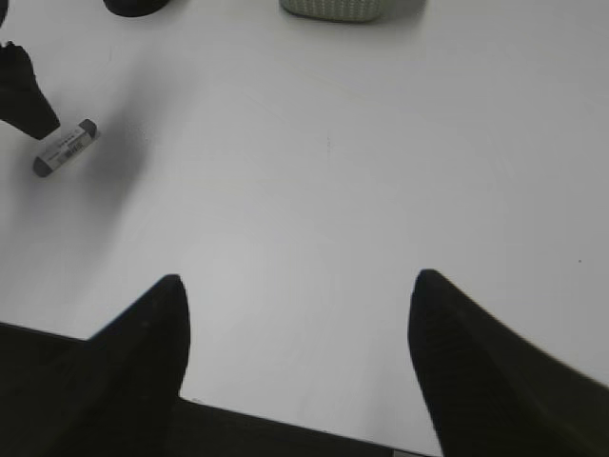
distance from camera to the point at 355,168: 40.5 centimetres.
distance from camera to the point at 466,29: 48.5 centimetres.
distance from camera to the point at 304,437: 30.5 centimetres.
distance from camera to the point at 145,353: 9.0 centimetres.
